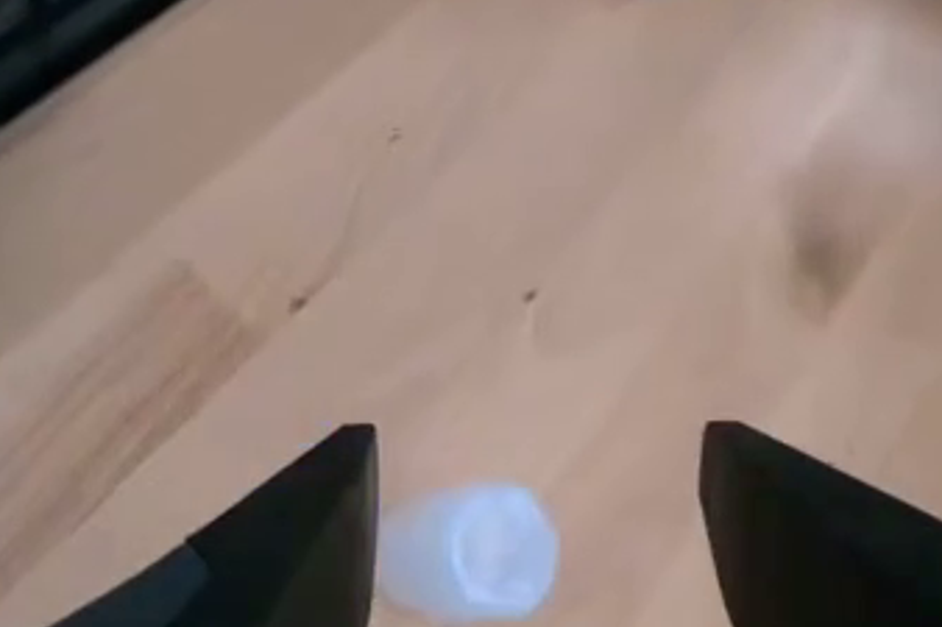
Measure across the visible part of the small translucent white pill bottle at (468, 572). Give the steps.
Actual span ≈ 3.3 cm
Edges: (468, 486), (468, 622)
Span in pixels = 622 - 486 = 136 px
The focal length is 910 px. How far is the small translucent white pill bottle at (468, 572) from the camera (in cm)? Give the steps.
Depth = focal length × actual span / span in pixels = 910 × 3.3 / 136 = 22.1 cm
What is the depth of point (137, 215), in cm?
26.8
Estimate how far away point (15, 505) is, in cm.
23.6
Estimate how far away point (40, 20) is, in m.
0.27
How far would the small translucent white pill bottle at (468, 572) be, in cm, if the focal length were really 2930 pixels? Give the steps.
Depth = focal length × actual span / span in pixels = 2930 × 3.3 / 136 = 71.1 cm
